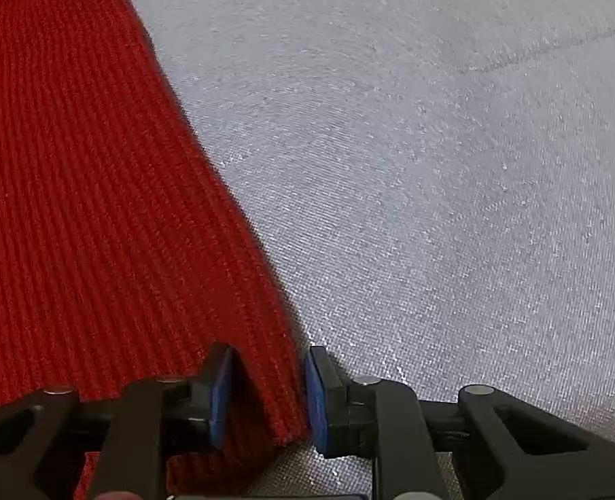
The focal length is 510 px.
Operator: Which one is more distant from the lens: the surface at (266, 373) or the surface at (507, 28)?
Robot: the surface at (507, 28)
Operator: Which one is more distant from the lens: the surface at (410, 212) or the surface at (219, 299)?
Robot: the surface at (410, 212)
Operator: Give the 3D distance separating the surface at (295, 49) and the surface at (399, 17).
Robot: about 0.059 m
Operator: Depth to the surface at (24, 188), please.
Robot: about 0.208 m
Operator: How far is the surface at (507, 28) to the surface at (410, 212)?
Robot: about 0.126 m
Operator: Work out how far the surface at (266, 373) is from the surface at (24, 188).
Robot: about 0.148 m
